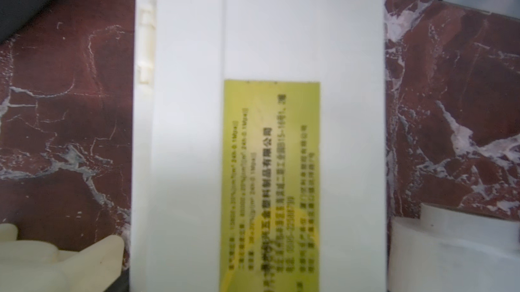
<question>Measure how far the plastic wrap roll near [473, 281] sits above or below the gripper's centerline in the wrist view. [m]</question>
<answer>Estimate: 0.014 m down.</answer>
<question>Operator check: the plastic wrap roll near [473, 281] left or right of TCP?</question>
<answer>It's right for the plastic wrap roll near [473, 281].</answer>
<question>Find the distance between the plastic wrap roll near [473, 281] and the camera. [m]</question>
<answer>The plastic wrap roll near [473, 281] sits about 0.105 m away.</answer>
